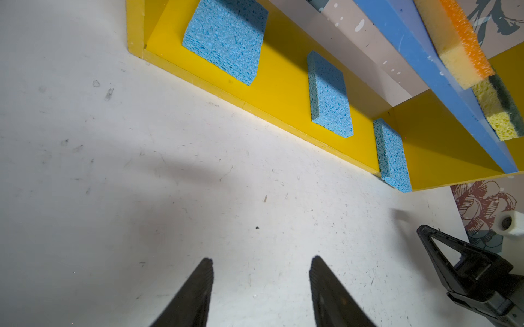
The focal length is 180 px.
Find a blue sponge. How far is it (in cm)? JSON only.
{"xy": [224, 32], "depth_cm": 19.2}
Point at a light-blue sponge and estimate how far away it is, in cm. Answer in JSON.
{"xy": [390, 148], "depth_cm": 33.9}
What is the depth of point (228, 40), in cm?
19.3
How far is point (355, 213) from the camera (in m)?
0.268
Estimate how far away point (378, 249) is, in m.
0.273
